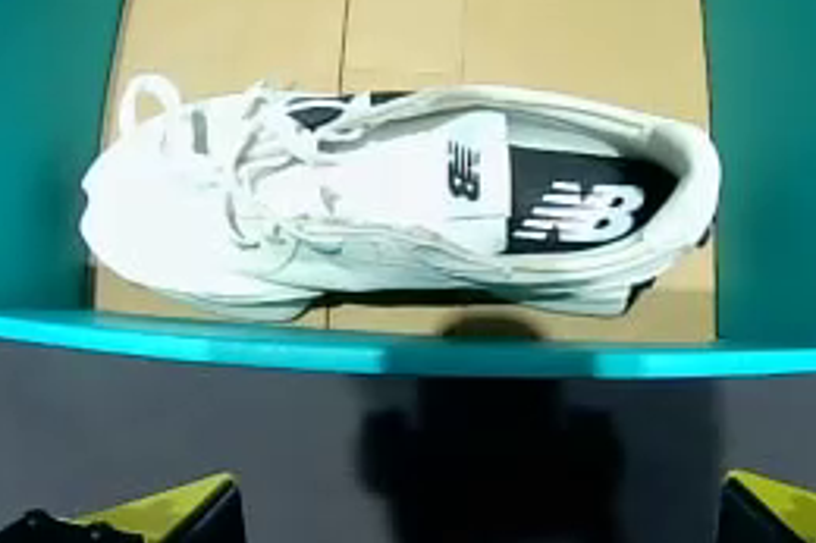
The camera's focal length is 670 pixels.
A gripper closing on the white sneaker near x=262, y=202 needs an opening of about 7.5 cm.
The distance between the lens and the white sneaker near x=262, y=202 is 25.6 cm.
